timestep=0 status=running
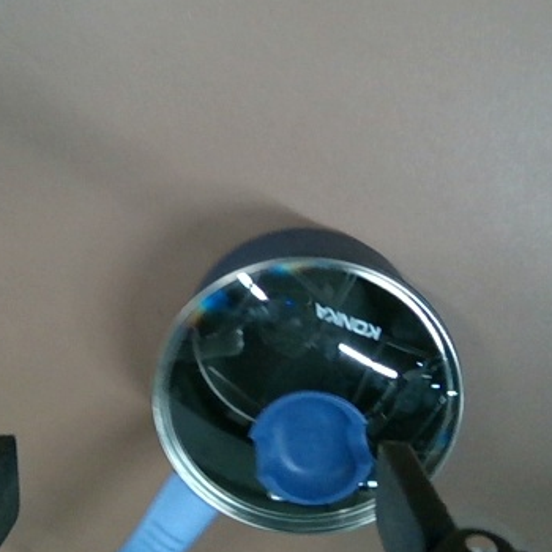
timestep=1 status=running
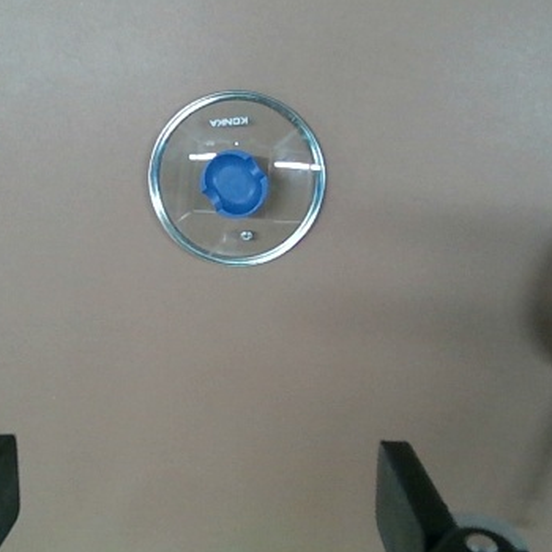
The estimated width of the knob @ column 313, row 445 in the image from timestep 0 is 5.4 cm.
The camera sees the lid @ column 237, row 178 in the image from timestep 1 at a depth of 55.4 cm.
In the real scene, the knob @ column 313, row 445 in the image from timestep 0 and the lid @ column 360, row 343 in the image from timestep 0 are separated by 8.4 cm, point to point.
